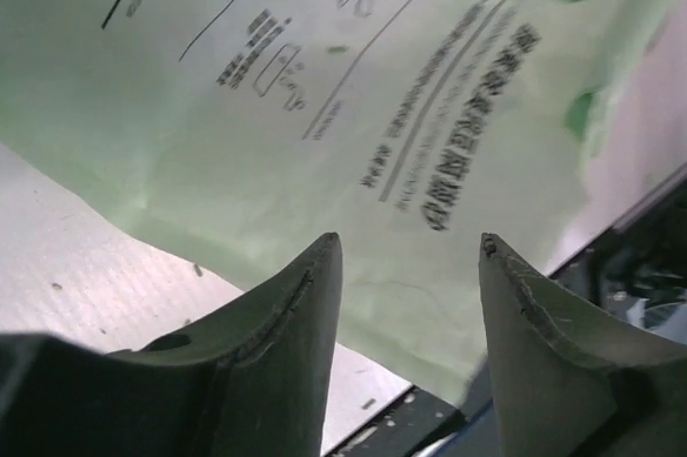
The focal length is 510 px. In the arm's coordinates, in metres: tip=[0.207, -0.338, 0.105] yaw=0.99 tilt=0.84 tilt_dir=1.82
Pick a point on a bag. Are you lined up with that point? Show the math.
Bag: at (282, 72)
Spot straight below the gripper: (290, 177)
Offset right in the image ~ 0.000 m
Offset up in the image ~ 0.044 m
Image right, in the arm's axes = (cos(yaw), sin(yaw)) = (cos(0.99), sin(0.99)) = (0.549, 0.836)
Image up, in the arm's axes = (-sin(yaw), cos(yaw)) = (-0.836, 0.549)
Move = offset right * image right + offset up * image up = 0.000 * (0.549, 0.836) + 0.044 * (-0.836, 0.549) = (-0.037, 0.024) m
New position = tip + move = (0.207, -0.338) + (-0.037, 0.024) = (0.170, -0.314) m
Length of the move = sqrt((-0.037)**2 + 0.024**2) = 0.044 m
Lined up (within 0.02 m)? 0.044 >= 0.02, so no
